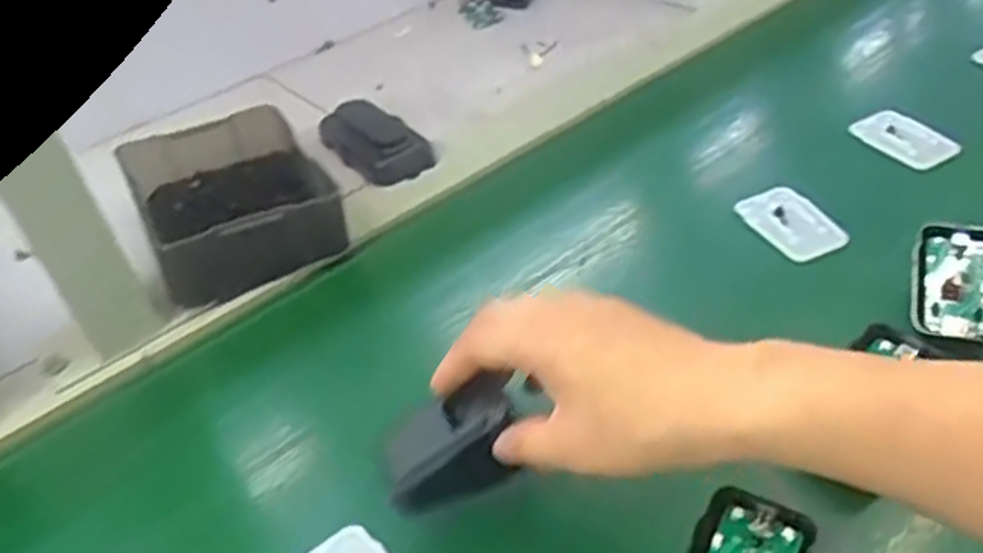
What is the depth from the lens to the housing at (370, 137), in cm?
65.1
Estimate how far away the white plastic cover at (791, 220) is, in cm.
55.4
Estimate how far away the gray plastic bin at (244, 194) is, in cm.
58.4
